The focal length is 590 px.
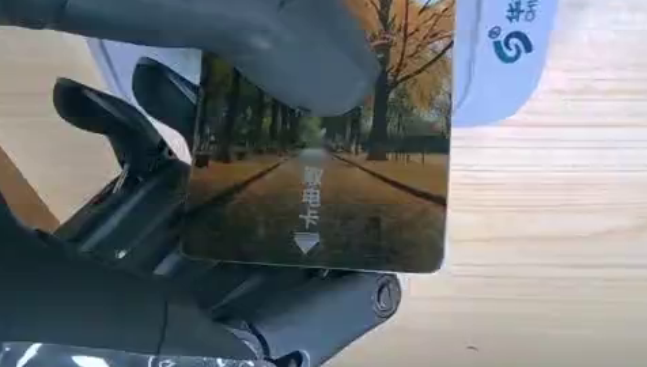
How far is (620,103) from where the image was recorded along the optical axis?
212 millimetres

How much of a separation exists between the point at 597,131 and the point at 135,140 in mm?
169

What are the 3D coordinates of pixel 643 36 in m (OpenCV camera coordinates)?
(0.108, -0.050, 0.191)

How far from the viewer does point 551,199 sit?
253 mm

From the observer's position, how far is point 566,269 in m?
0.287

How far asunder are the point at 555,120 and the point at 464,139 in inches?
1.40

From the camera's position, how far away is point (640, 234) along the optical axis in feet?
0.862

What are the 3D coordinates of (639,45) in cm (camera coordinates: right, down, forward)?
(10.9, -4.7, 19.4)

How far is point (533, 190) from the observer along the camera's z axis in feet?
0.820

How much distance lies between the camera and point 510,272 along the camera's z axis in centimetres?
29.4

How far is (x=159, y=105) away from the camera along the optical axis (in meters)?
0.152

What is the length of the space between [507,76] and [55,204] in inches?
8.54

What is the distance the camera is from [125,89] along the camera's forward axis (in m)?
0.224

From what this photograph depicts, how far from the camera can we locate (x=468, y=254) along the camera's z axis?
0.940ft

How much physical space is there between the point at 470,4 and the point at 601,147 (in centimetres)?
8.7

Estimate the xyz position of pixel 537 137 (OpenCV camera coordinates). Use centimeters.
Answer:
(8.5, -1.8, 22.9)
